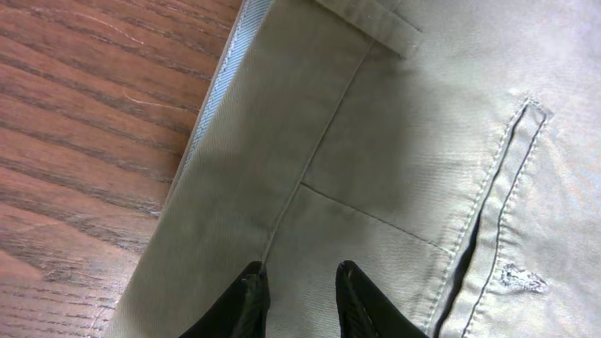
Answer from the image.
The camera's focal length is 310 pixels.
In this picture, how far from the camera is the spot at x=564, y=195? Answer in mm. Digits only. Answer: 161
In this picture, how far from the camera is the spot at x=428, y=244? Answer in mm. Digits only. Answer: 144
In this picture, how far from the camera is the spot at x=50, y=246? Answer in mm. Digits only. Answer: 104
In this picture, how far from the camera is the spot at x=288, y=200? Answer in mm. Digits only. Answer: 127
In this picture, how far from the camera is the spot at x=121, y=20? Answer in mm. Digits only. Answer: 108
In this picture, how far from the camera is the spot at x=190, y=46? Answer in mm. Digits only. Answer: 113
